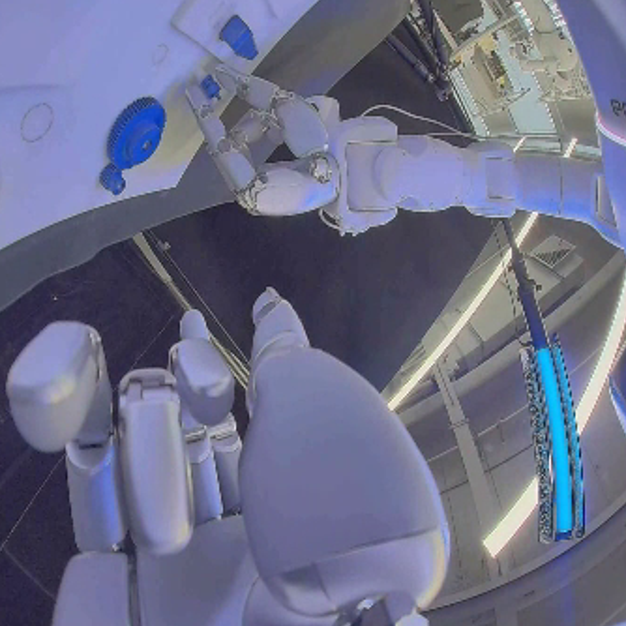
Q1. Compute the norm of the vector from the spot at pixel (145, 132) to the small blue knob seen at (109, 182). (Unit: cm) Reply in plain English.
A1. The spot at pixel (145, 132) and the small blue knob seen at (109, 182) are 5.3 cm apart.

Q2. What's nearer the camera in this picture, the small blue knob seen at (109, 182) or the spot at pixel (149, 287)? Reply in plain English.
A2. The small blue knob seen at (109, 182) and the spot at pixel (149, 287) differ in depth, and the closer of them is the small blue knob seen at (109, 182).

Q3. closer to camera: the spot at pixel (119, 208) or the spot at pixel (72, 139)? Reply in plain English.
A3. The spot at pixel (119, 208) and the spot at pixel (72, 139) differ in depth, and the closer of them is the spot at pixel (72, 139).

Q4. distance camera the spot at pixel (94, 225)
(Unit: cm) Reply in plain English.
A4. The distance from the camera to the spot at pixel (94, 225) comes out to 21.7 cm.

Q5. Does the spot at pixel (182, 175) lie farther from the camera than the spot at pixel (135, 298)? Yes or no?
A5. No

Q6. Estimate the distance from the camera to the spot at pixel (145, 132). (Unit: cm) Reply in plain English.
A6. In this image, the depth of the spot at pixel (145, 132) is roughly 17.3 cm.

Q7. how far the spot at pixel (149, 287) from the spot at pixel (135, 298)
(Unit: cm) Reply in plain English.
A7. The distance from the spot at pixel (149, 287) to the spot at pixel (135, 298) is 6.8 cm.

